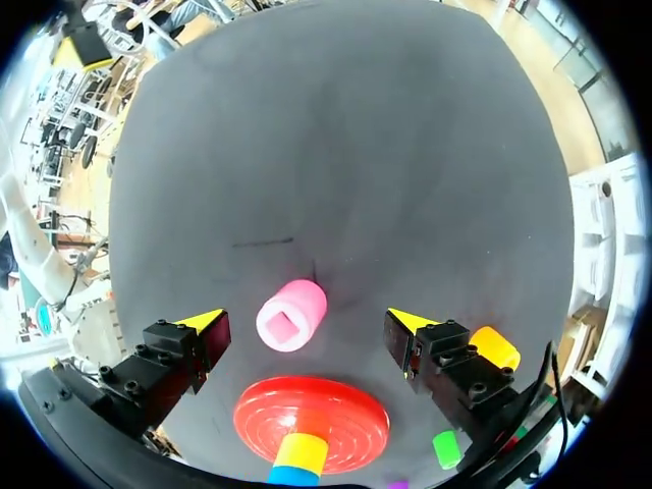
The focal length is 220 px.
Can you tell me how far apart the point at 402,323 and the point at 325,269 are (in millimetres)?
82

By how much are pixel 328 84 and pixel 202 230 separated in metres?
0.179

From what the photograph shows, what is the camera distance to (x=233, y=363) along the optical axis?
0.180 meters

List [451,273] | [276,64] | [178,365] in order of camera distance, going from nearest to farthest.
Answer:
1. [178,365]
2. [451,273]
3. [276,64]

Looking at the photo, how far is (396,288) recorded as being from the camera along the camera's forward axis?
0.494 ft

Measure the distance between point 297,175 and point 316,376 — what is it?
0.173m

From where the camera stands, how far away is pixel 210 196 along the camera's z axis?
182 mm

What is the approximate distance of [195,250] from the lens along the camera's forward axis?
0.186 meters

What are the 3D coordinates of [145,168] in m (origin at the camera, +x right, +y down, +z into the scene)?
(-0.221, -0.091, 0.207)

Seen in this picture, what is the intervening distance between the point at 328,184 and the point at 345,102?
0.077m

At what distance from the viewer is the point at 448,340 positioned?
6.2 centimetres

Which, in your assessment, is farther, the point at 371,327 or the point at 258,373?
the point at 258,373

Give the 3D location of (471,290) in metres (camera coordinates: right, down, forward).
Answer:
(0.127, 0.043, 0.137)

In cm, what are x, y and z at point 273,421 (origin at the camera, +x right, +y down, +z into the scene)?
(-3.7, 16.8, 14.1)

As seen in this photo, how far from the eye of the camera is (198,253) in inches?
7.29

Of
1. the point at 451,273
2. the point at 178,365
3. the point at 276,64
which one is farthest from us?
the point at 276,64

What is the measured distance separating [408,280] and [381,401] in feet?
0.401

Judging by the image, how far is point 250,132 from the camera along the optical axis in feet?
0.570

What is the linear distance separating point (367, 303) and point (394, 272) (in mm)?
31

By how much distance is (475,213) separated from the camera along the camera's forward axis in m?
0.136

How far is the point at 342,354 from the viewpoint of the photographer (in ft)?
0.521
